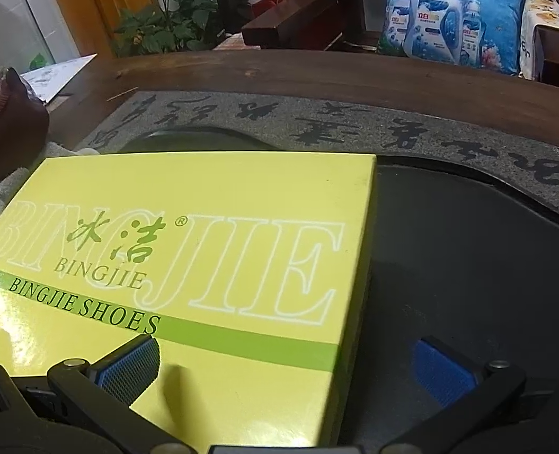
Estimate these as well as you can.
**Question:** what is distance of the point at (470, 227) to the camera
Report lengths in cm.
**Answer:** 30.1 cm.

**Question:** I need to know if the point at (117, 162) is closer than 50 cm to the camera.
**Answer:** yes

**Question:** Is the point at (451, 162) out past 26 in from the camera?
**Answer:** no

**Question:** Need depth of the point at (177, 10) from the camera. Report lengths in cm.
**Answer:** 150.2 cm.

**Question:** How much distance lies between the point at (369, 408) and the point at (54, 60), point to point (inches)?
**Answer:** Roughly 106.9 in.

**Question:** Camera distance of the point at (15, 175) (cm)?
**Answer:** It's 45.1 cm away.

